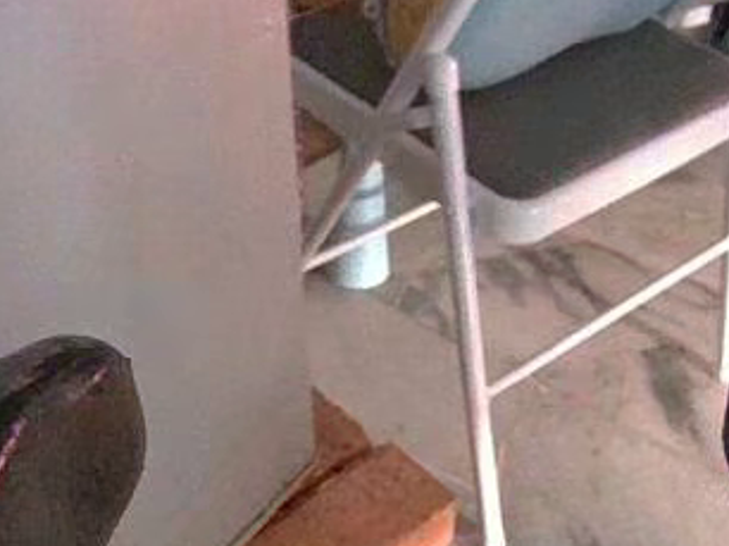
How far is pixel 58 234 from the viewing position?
46.2 cm

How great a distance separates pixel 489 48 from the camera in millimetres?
798

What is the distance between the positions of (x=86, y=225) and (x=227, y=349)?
0.561 ft

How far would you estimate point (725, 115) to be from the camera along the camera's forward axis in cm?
91.3

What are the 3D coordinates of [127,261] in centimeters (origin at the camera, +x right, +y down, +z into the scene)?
(-12.4, -0.6, 50.8)

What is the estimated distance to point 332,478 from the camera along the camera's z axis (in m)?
0.807

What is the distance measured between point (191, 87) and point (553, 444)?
0.710 m

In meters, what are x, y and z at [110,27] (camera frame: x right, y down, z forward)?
(-0.115, -0.110, 0.445)

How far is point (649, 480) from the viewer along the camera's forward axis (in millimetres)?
1040

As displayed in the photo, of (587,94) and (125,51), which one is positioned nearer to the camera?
(125,51)

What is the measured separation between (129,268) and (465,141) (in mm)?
393

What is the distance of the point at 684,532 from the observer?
98.7 cm

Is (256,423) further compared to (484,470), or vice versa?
(484,470)

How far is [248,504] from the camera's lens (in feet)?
2.368

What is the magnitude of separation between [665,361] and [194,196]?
81.3cm

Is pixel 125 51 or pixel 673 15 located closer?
pixel 125 51

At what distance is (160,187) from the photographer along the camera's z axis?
509 mm

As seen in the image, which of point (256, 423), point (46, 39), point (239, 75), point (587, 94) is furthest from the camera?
point (587, 94)

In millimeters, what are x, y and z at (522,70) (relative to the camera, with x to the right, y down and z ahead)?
(145, -185, 899)

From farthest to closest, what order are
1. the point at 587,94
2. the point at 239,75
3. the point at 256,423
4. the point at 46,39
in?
the point at 587,94
the point at 256,423
the point at 239,75
the point at 46,39

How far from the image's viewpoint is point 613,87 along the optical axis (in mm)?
909

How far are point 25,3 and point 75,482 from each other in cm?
36.0

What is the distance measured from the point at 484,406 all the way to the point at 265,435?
0.248 m
